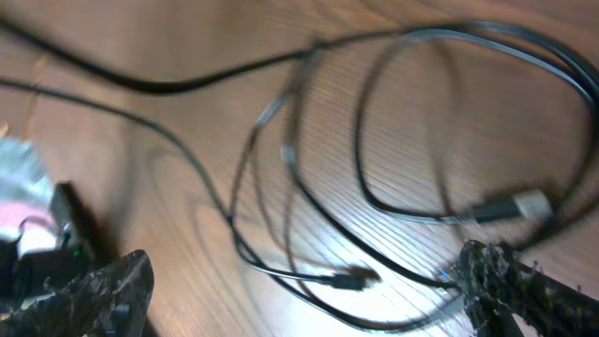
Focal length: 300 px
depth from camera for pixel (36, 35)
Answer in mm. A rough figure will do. 711 mm.
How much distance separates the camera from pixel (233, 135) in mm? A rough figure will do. 300 mm.
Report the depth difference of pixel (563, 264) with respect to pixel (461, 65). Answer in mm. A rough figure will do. -34 mm.
